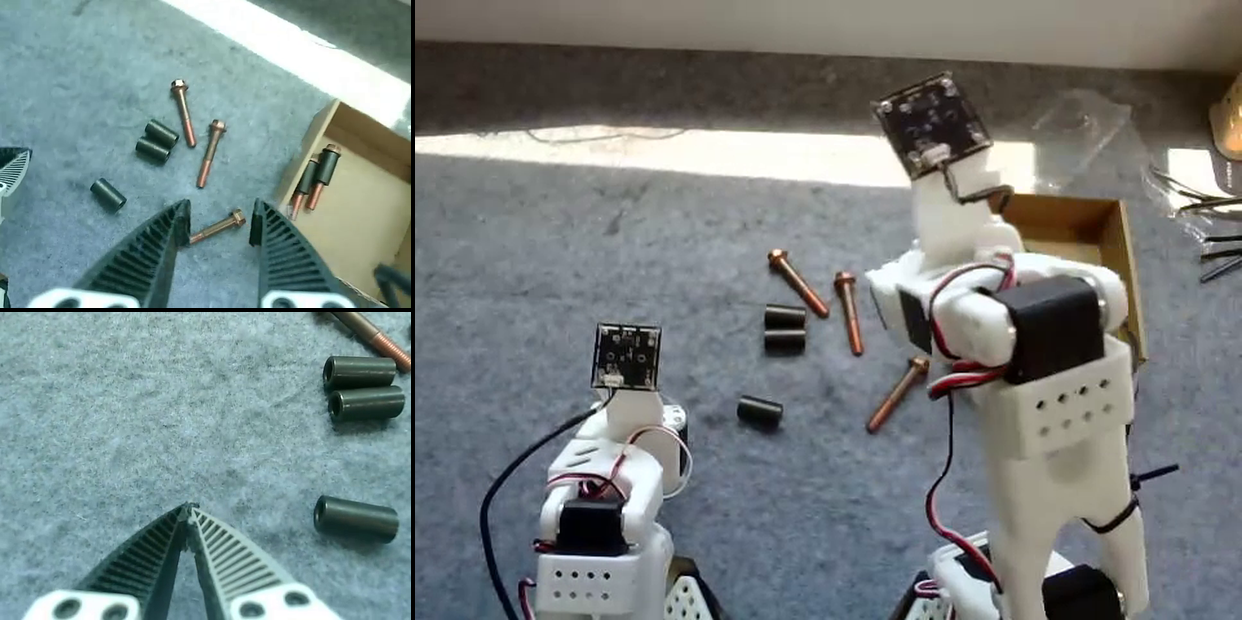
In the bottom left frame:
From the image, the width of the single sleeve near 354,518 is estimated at 1.7cm.
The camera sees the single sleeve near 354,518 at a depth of 13.8cm.
